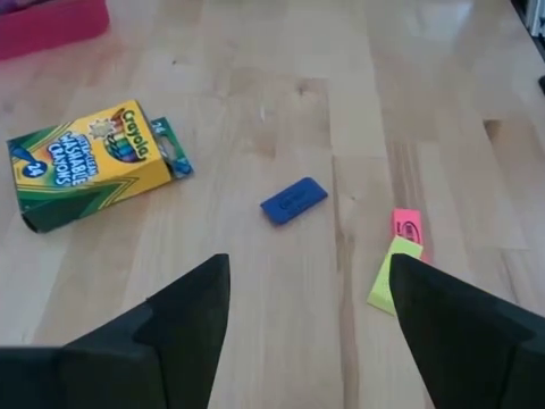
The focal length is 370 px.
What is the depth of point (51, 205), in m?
0.243
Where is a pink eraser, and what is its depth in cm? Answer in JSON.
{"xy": [405, 216], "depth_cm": 26.8}
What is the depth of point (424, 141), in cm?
31.8
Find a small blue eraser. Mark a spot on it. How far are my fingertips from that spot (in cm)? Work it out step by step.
Where the fingertips would meet: at (312, 272), depth ~ 11.0 cm
Small blue eraser: at (304, 193), depth ~ 27.7 cm
Ahead = object depth - fingertip depth = 27.7 - 11.0 = 16.7 cm
Right of the fingertips ~ 0.9 cm
Down from the fingertips ~ -3.0 cm
Straight-line distance = sqrt(ahead**2 + right**2 + down**2) = sqrt(16.7**2 + 0.9**2 + (-3.0)**2) = 17.0 cm
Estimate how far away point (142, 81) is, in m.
0.349
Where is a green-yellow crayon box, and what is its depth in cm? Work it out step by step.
Pixel: (87, 163)
Edges: (17, 190), (172, 128)
Size in the image = sqrt((172 - 17)**2 + (190 - 128)**2) = 167 px
Physical size ~ 12.1 cm
Depth = focal length * physical size / size in the image = 370 * 12.1 / 167 = 26.8 cm
